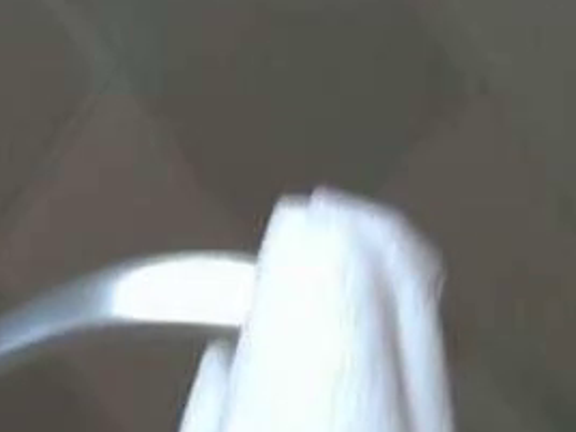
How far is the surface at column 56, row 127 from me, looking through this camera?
824 millimeters.
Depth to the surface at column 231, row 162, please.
839 millimeters.
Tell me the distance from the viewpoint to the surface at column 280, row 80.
808 millimeters.
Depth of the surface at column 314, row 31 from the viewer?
793 millimeters.
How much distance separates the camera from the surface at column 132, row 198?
852 millimeters.
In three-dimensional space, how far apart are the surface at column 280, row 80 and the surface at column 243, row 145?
69 millimeters.
